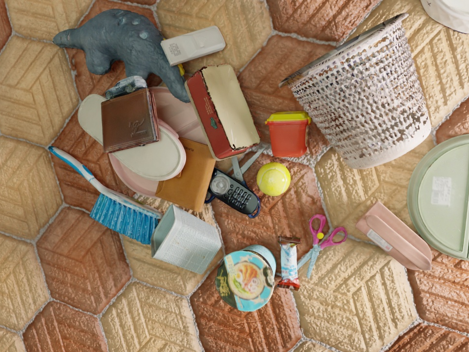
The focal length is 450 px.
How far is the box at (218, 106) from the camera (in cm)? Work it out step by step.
Edges: (205, 66), (240, 153)
Real span: about 17.6 cm
Span in the image = sqrt((240 - 205)^2 + (153 - 66)^2) = 94 px
Depth = focal length * real span / span in the image = 450 * 17.6 / 94 = 84.3 cm
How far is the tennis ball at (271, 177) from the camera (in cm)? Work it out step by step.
Edges: (256, 179), (291, 179)
Real span: about 6.7 cm
Span in the image = 291 - 256 = 35 px
Depth = focal length * real span / span in the image = 450 * 6.7 / 35 = 86.1 cm
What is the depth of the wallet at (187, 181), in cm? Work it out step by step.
Edges: (197, 142), (178, 205)
Real span: about 13.0 cm
Span in the image = sqrt((197 - 178)^2 + (205 - 142)^2) = 66 px
Depth = focal length * real span / span in the image = 450 * 13.0 / 66 = 88.6 cm
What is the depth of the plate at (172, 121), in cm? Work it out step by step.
Edges: (189, 103), (132, 190)
Real span: about 21.5 cm
Span in the image = sqrt((189 - 132)^2 + (190 - 103)^2) = 104 px
Depth = focal length * real span / span in the image = 450 * 21.5 / 104 = 93.0 cm
